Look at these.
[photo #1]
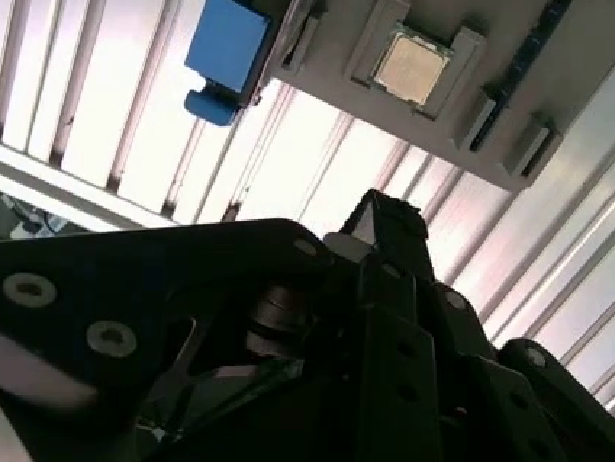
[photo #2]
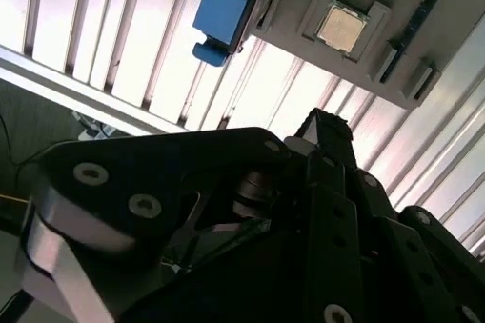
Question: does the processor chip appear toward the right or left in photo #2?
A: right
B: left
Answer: A

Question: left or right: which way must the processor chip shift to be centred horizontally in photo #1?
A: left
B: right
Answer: A

